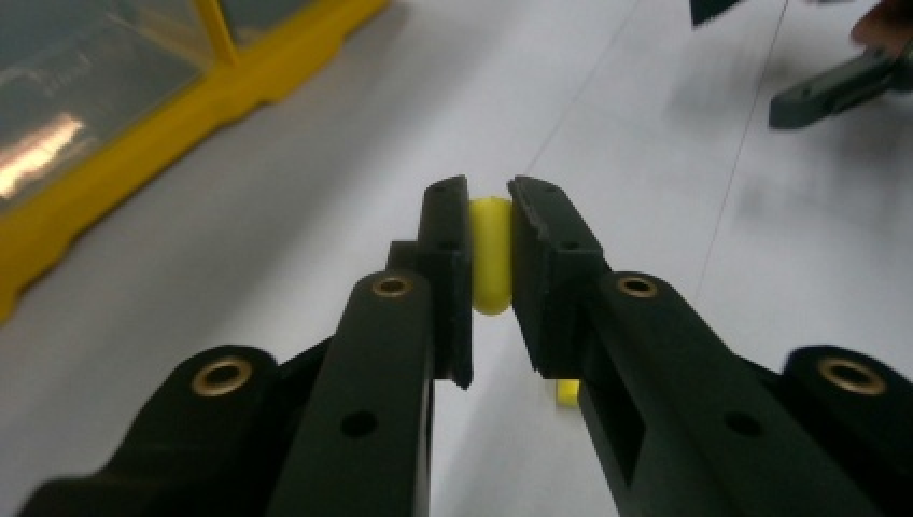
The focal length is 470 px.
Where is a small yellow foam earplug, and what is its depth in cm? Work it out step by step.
Pixel: (489, 210)
Edge pixels: (490, 199), (490, 313)
Size in pixels = 313 − 199 = 114 px
Real size ≈ 2.4 cm
Depth = focal length × real size ÷ size in pixels = 470 × 2.4 ÷ 114 = 9.9 cm
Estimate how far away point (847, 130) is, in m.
0.28
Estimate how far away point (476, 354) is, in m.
0.18
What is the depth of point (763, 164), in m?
0.25
